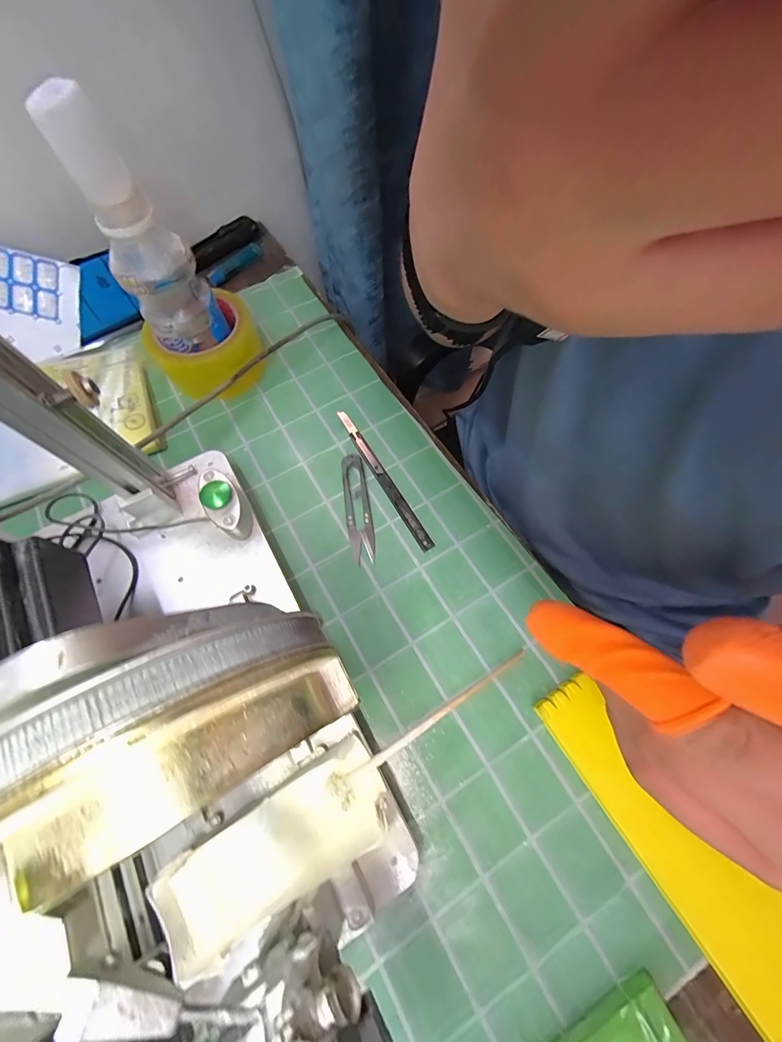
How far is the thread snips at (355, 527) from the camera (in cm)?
32.9
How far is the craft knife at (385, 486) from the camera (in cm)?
34.1
